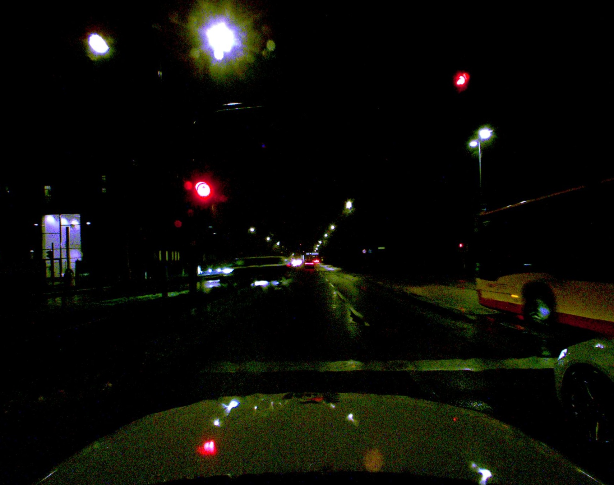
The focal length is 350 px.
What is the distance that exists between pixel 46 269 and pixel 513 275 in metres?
37.9

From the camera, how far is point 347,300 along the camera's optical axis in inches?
528

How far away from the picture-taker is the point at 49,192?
4298cm

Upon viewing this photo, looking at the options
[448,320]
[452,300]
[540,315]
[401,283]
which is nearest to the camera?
[540,315]

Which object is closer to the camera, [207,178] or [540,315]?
[540,315]

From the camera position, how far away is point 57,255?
28197 millimetres

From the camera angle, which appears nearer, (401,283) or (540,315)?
(540,315)

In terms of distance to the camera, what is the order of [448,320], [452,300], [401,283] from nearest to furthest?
1. [448,320]
2. [452,300]
3. [401,283]

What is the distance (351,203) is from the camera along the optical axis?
53555mm

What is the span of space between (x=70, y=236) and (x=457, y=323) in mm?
30851

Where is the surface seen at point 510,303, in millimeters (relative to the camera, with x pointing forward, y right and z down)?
(8263, 4889, 1431)

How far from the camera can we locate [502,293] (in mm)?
8582

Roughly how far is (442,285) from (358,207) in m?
39.5

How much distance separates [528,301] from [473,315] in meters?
1.75

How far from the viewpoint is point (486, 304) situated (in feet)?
30.5

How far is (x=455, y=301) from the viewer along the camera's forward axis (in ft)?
39.9

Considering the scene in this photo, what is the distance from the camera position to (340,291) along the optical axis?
16479 millimetres

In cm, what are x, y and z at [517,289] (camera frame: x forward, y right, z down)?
(802, 489, 108)

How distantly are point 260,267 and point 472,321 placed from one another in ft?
54.2

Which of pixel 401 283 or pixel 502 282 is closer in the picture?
pixel 502 282

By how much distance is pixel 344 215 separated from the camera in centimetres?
5814

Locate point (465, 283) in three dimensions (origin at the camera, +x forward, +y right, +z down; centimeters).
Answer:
(1912, 880, 225)

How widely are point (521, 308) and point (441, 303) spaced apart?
4106 mm
